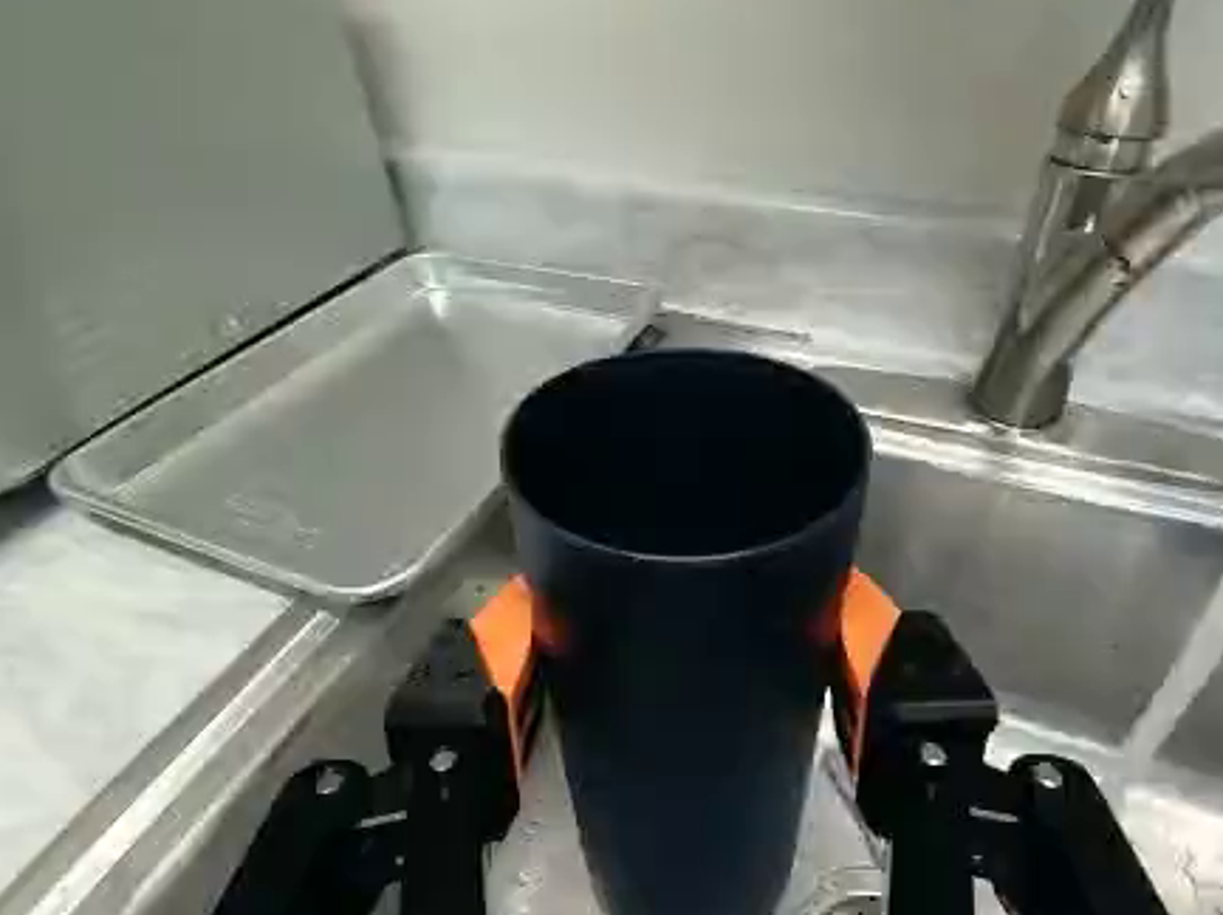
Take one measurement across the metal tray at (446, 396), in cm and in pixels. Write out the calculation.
Physical span ≈ 33.7 cm
Endpoints: (185, 550), (638, 283)
Span in pixels = √((638 − 185)² + (550 − 283)²) = 526 px
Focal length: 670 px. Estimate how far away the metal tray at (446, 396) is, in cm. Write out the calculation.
Distance from the camera = focal length × physical span ÷ span in pixels = 670 × 33.7 ÷ 526 = 42.9 cm
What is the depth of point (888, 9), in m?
0.401
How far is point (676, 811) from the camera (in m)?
0.145
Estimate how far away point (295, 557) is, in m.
0.332
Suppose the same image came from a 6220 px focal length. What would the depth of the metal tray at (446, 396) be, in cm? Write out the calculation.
Distance from the camera = focal length × physical span ÷ span in pixels = 6220 × 33.7 ÷ 526 = 398.5 cm
